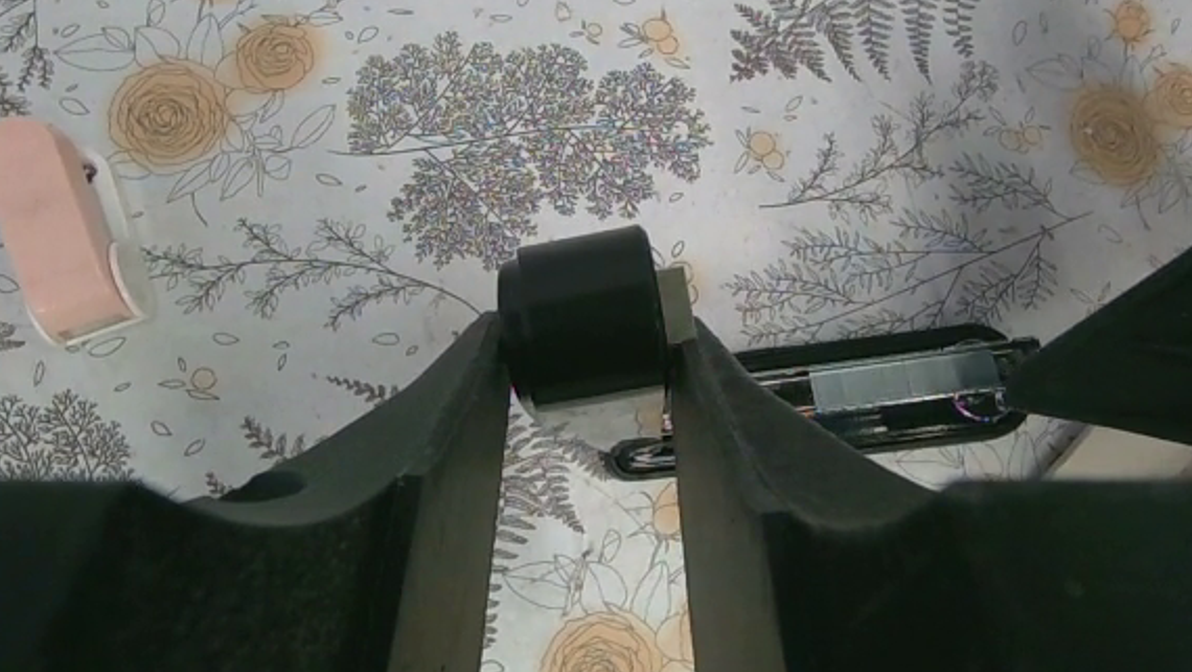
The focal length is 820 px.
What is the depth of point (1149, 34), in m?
0.350
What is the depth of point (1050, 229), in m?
0.320
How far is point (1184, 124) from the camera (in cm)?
34.2
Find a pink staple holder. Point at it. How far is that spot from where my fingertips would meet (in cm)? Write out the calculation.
Where the fingertips would meet: pixel (588, 335), depth ≈ 14.9 cm
Pink staple holder: pixel (53, 195), depth ≈ 23.2 cm
Ahead = object depth - fingertip depth = 23.2 - 14.9 = 8.3 cm
Right of the fingertips ≈ -15.7 cm
Down from the fingertips ≈ -2.9 cm
Straight-line distance = √(ahead² + right² + down²) = √(8.3² + (-15.7)² + (-2.9)²) = 18.0 cm
